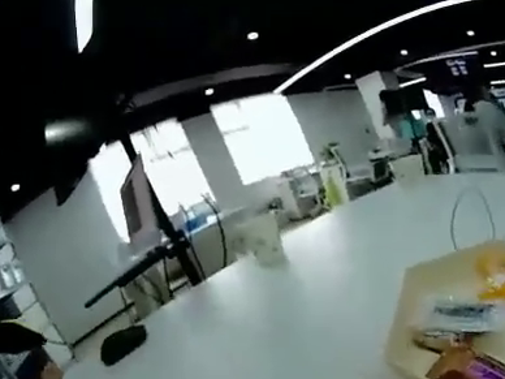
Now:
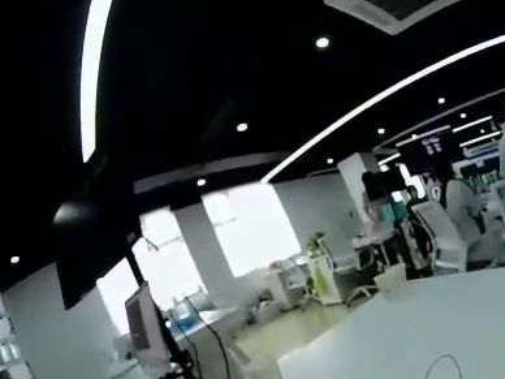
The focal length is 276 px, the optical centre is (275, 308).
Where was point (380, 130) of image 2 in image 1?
[403, 52]
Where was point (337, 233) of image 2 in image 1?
[352, 147]
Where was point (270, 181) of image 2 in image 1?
[283, 92]
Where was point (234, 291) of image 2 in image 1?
[243, 198]
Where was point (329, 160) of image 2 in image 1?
[347, 76]
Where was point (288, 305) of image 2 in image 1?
[298, 214]
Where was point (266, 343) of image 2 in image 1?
hidden
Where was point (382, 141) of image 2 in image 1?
[404, 63]
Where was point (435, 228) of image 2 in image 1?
[455, 143]
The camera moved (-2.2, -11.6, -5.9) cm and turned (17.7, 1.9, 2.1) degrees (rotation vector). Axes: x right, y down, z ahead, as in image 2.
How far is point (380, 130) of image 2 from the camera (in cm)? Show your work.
In image 1: (403, 52)
Lens distortion: too large to triangulate
Depth by eye ≈ 435.2 cm
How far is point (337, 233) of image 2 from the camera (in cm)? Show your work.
In image 1: (352, 147)
Lens distortion: too large to triangulate
Depth by eye ≈ 584.1 cm
